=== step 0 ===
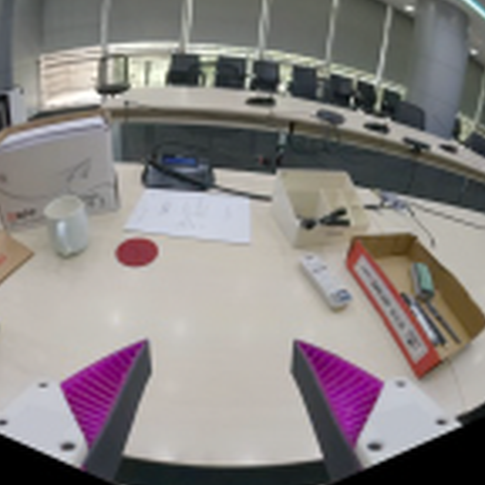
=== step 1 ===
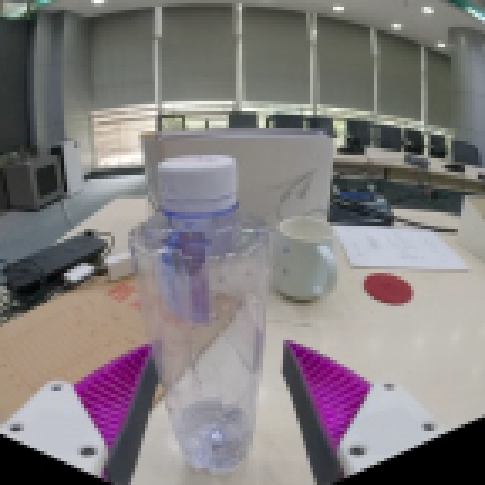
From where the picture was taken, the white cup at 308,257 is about 14.8 inches away.
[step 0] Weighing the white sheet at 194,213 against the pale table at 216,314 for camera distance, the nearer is the pale table.
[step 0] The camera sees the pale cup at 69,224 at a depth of 19.7 inches.
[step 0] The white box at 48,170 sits 21.0 inches from the camera.
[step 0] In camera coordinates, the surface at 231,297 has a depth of 21.0 inches.
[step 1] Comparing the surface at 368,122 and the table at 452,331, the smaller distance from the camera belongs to the table at 452,331.
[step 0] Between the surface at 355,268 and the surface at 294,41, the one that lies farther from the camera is the surface at 294,41.
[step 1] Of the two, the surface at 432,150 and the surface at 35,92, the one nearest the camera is the surface at 35,92.
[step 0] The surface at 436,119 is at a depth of 138.2 inches.
